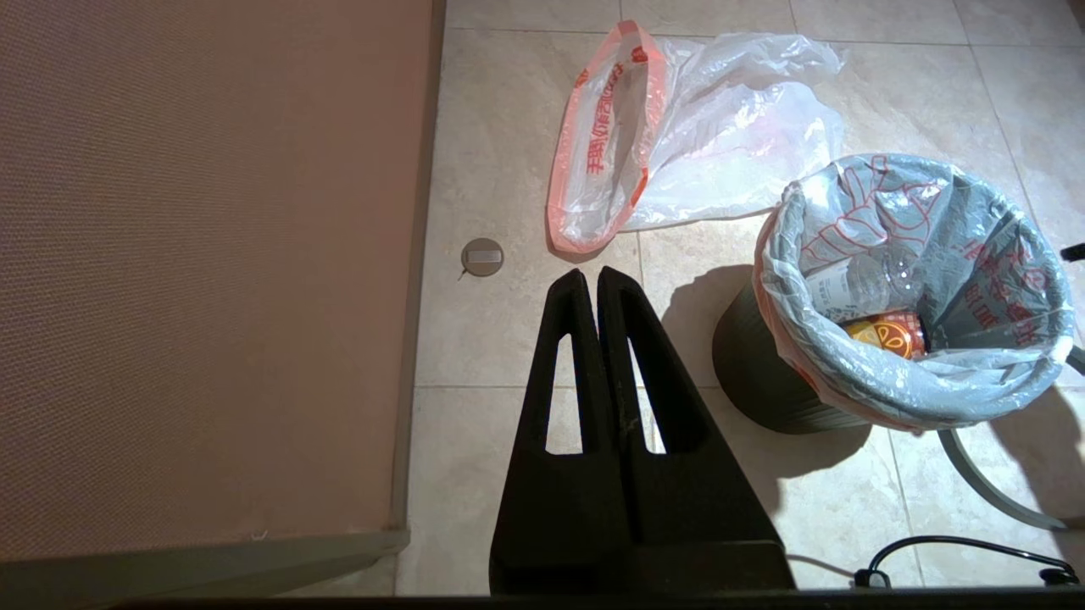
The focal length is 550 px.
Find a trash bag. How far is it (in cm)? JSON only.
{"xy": [883, 200], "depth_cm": 52.1}
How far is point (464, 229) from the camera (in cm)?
79.0
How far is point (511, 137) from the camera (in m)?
0.863
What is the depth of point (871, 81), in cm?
94.1
